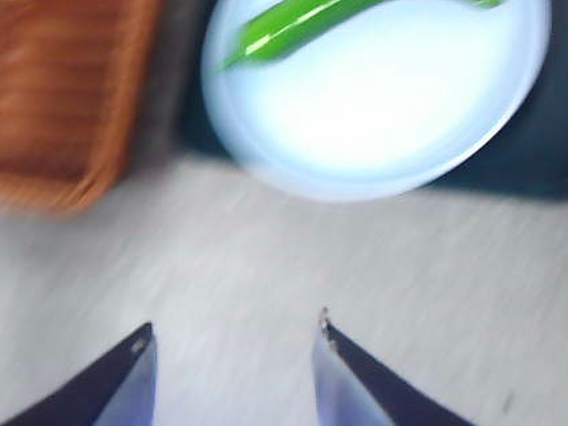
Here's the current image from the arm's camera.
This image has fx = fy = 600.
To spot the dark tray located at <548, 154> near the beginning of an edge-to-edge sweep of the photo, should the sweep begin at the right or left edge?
right
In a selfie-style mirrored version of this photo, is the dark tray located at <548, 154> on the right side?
no
